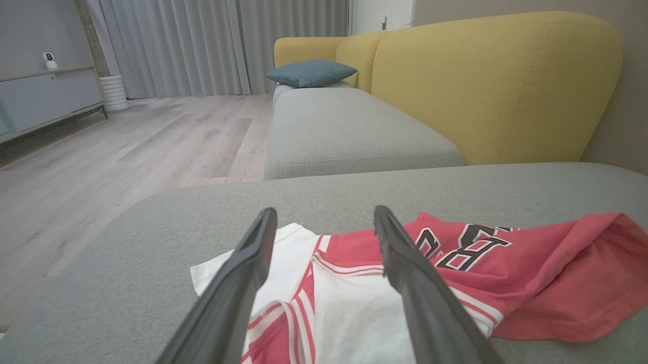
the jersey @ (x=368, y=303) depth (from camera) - 18.6 cm.
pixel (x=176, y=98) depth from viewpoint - 325.0 cm.
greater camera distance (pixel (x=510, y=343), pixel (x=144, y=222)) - Pixel (x=144, y=222).
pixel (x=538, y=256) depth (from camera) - 21.2 cm.
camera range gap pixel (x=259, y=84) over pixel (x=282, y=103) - 230.6 cm.
